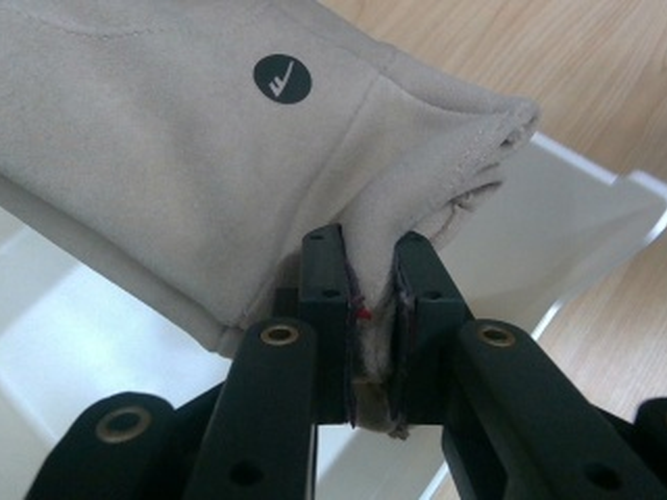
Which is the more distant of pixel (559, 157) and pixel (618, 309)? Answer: pixel (618, 309)
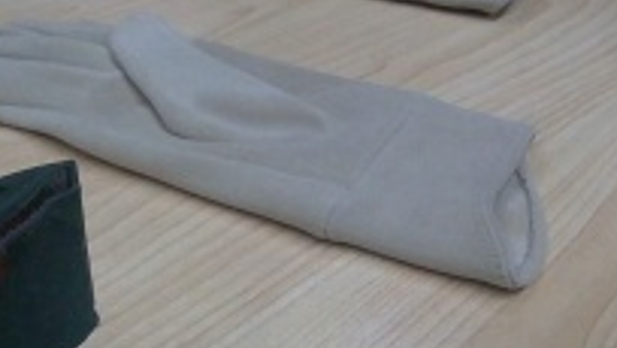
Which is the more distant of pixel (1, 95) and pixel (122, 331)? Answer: pixel (1, 95)
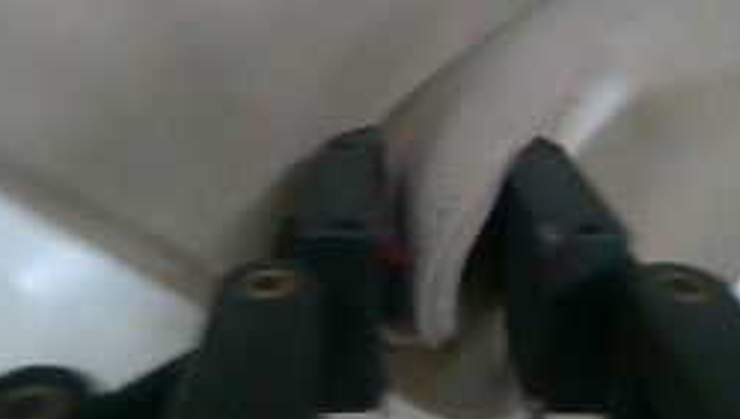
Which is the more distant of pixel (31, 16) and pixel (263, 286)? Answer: pixel (31, 16)
